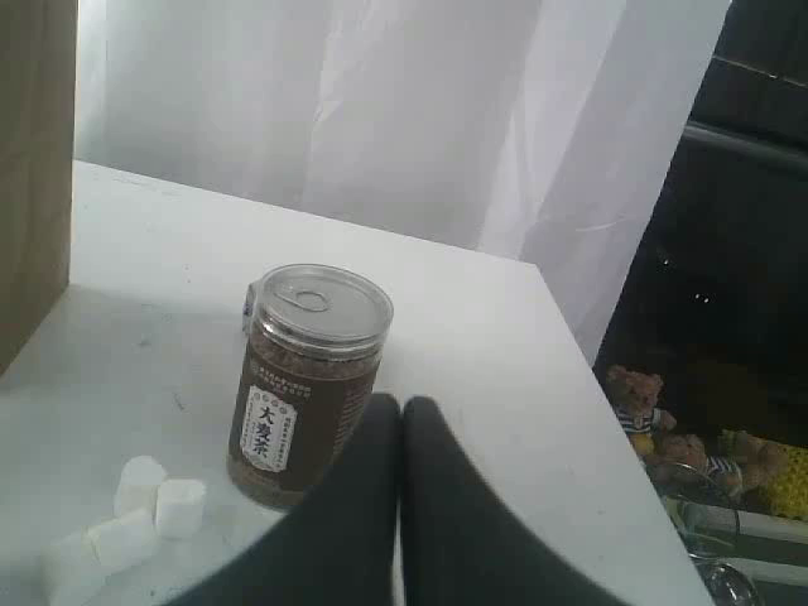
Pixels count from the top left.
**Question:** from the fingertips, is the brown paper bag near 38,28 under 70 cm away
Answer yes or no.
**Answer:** yes

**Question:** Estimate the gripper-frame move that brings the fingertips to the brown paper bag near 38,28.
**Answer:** 20.3 cm to the left, 8.0 cm up and 28.5 cm forward

